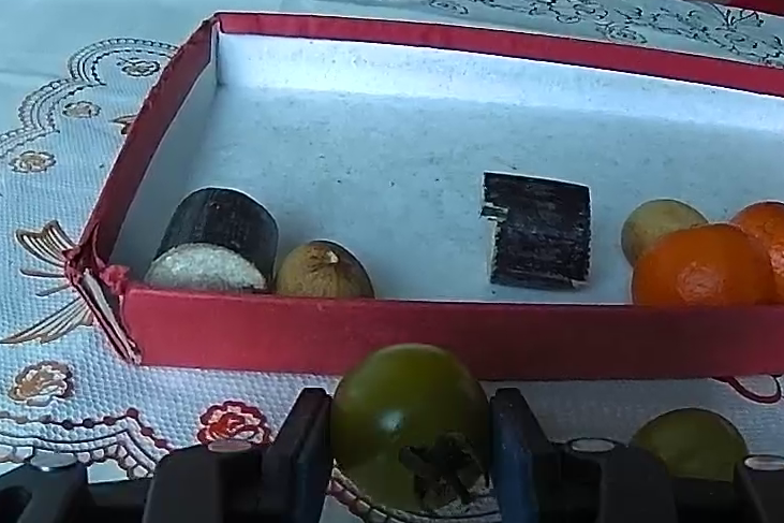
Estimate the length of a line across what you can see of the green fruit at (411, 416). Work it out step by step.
Real size ≈ 3.0 cm
Edge pixels: (411, 344), (411, 512)
Size in the image = 512 - 344 = 168 px
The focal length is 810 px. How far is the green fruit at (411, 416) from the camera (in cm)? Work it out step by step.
Depth = focal length · real size / size in the image = 810 · 3.0 / 168 = 14.5 cm
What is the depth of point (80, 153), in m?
0.294
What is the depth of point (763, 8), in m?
1.046
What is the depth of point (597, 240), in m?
0.279
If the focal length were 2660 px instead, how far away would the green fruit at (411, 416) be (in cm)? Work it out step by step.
Depth = focal length · real size / size in the image = 2660 · 3.0 / 168 = 47.5 cm
